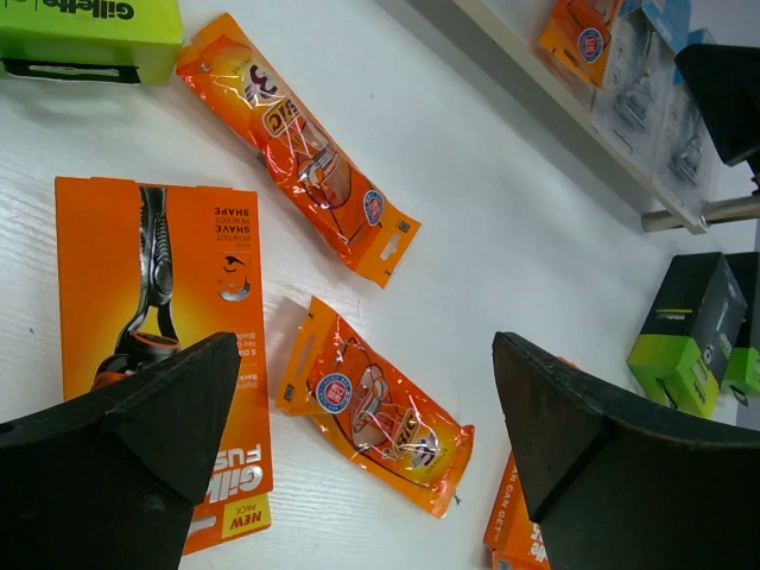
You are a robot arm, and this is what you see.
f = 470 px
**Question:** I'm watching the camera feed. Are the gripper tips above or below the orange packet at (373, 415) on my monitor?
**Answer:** Above.

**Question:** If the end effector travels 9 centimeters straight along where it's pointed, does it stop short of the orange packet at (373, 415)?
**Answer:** No.

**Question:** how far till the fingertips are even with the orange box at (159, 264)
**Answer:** 81 millimeters.

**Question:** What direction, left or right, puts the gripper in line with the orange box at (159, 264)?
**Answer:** Left.

